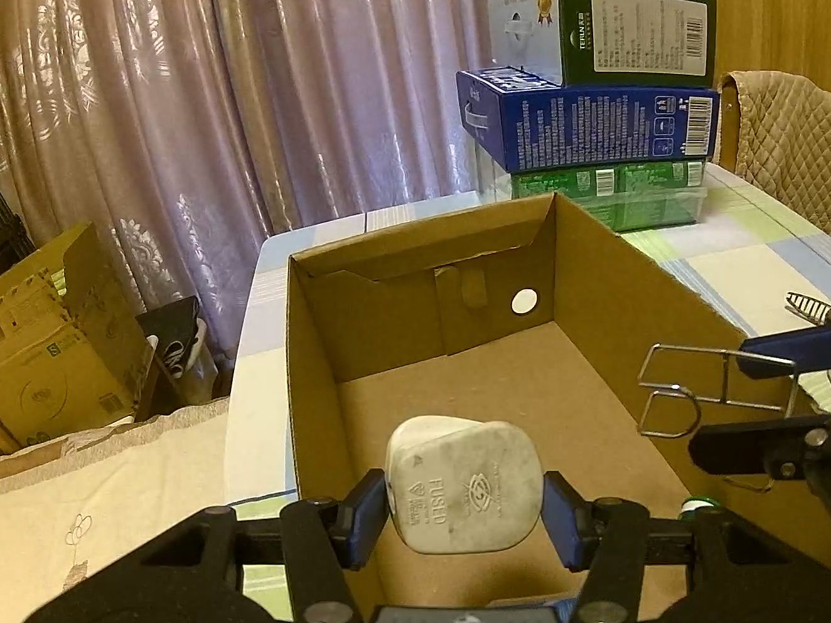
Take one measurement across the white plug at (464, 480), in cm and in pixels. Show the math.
Physical size ≈ 4.3 cm
Edge pixels: (464, 418), (464, 554)
Size in the image = 554 - 418 = 136 px
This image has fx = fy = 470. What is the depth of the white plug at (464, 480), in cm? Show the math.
Distance from the camera = focal length * physical size / size in the image = 470 * 4.3 / 136 = 14.9 cm
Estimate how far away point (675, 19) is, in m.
0.371
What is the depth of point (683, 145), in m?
0.479
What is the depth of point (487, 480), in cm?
14.0
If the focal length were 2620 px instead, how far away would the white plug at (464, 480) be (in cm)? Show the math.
Distance from the camera = focal length * physical size / size in the image = 2620 * 4.3 / 136 = 82.8 cm
